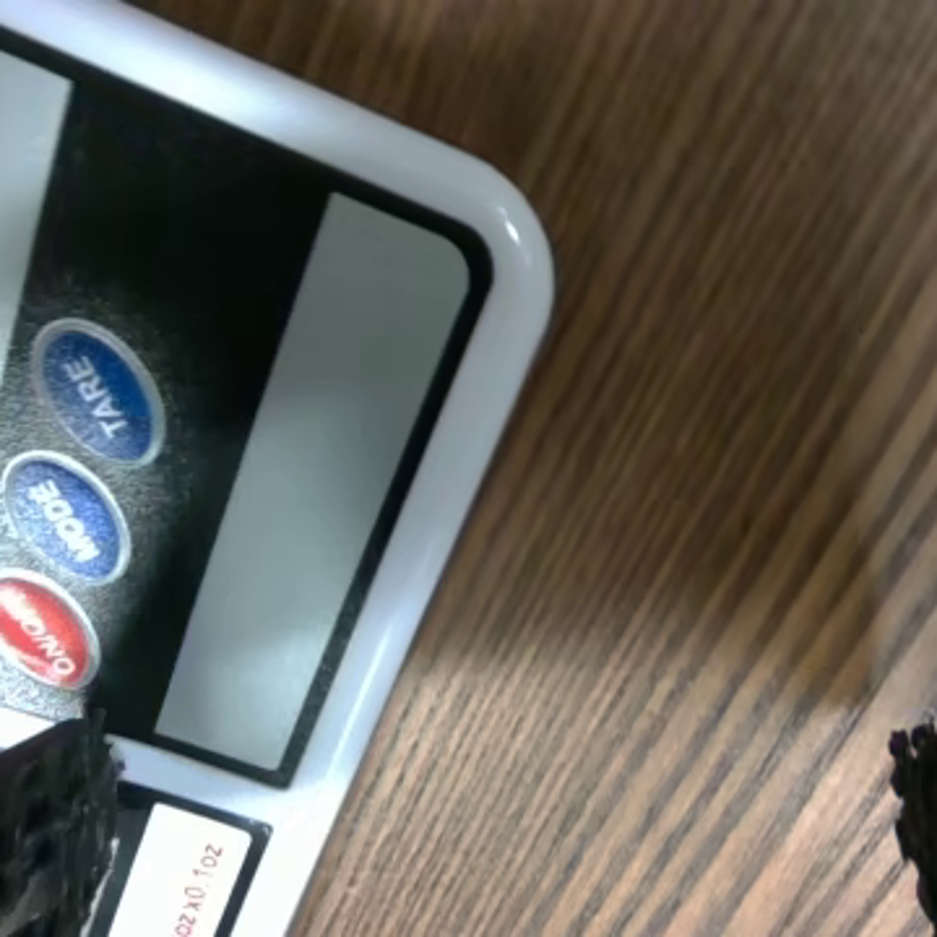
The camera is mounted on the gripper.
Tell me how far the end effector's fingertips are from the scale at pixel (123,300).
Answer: 0.064 meters.
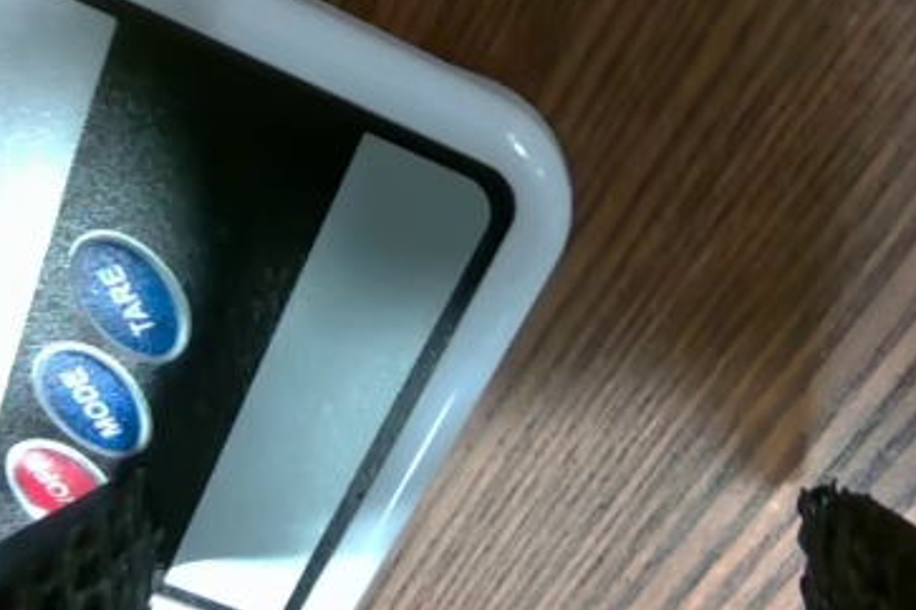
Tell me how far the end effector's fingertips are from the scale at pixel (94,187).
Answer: 0.057 meters.
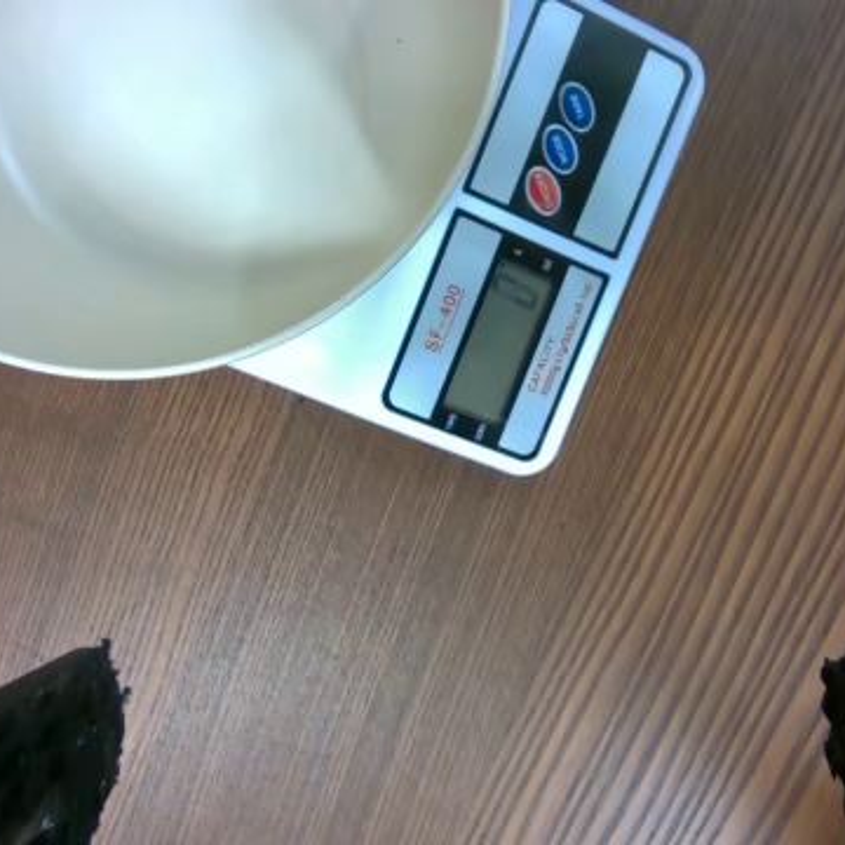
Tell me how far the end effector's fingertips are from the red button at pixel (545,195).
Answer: 0.188 meters.
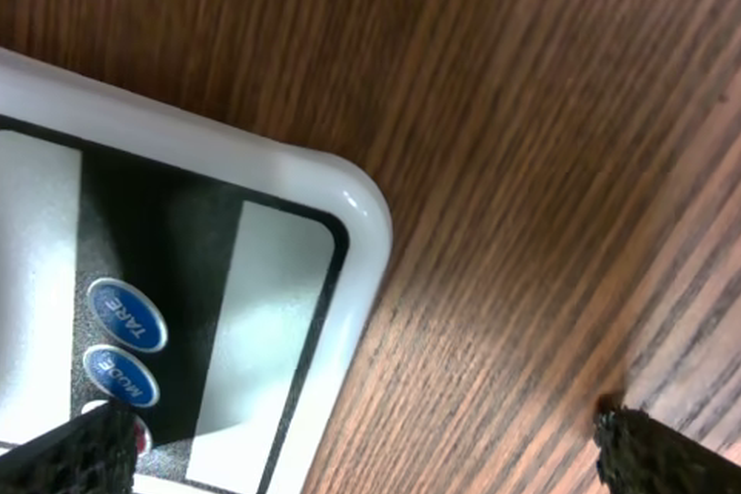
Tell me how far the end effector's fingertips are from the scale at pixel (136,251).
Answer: 0.053 meters.
